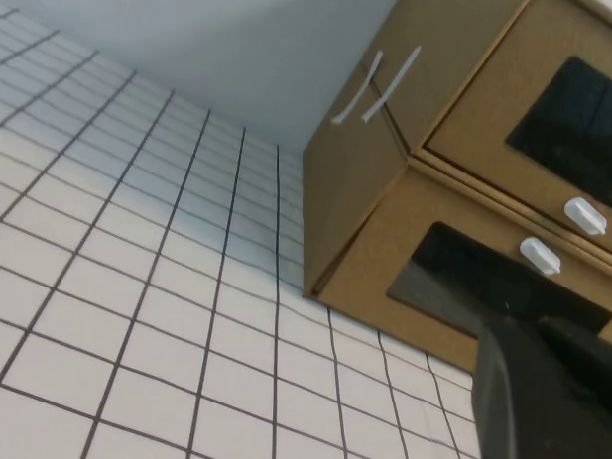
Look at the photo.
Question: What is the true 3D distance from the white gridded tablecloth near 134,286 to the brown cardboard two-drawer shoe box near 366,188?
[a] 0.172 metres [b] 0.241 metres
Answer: a

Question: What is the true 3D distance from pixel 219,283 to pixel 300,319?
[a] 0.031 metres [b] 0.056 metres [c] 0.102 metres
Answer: b

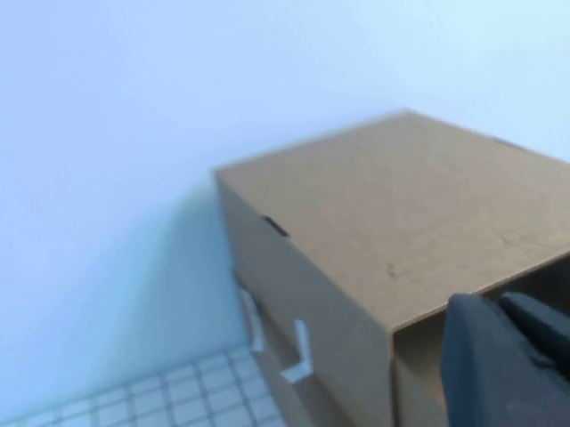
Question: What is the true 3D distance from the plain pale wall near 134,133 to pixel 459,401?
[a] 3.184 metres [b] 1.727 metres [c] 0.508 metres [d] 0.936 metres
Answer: c

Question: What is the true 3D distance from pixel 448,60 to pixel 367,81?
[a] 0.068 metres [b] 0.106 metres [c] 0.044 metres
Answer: b

